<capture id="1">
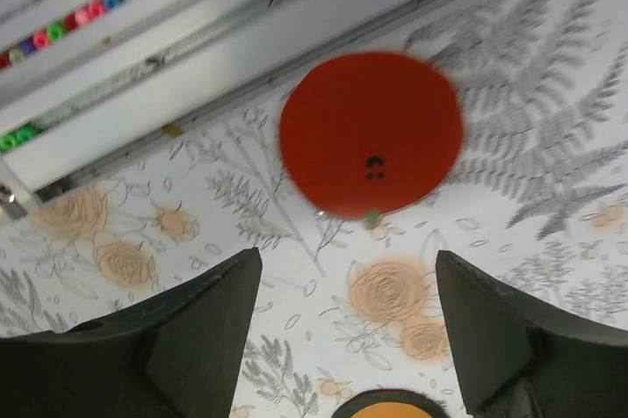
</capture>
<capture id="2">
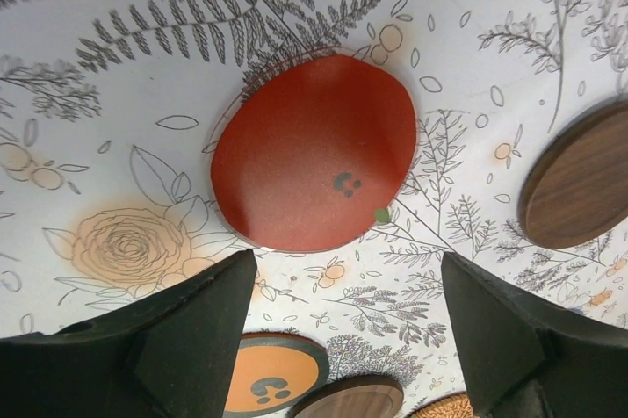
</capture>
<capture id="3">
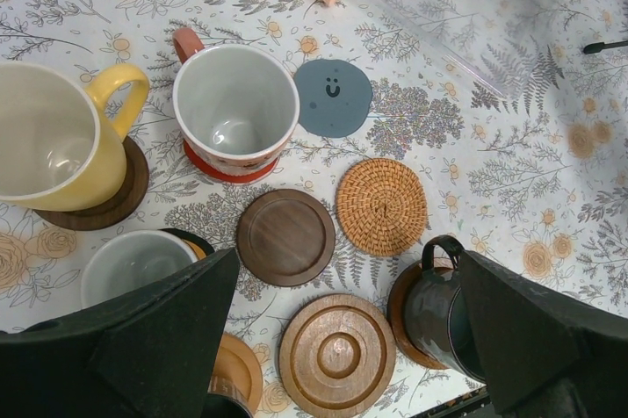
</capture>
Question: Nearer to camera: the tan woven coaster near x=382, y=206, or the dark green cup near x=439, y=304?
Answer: The dark green cup.

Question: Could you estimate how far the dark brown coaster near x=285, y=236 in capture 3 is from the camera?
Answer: 34.6 cm.

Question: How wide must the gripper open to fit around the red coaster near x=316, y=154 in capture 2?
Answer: 8.5 cm.

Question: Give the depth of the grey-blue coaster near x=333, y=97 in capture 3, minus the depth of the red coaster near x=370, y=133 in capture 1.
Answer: 21.2 cm.

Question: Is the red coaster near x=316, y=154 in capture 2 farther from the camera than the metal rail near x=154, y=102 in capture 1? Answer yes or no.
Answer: No.

